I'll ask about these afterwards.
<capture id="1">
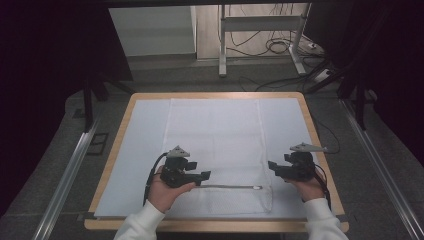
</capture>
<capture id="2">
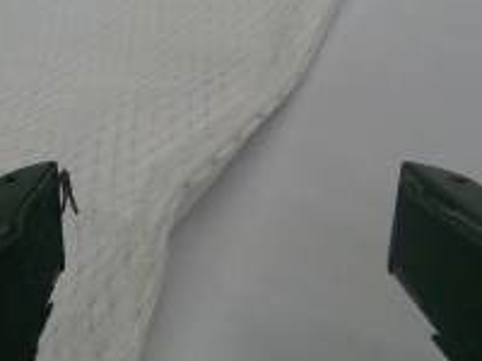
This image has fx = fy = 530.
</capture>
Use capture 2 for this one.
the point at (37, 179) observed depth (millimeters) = 87
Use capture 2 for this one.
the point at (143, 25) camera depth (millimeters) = 220
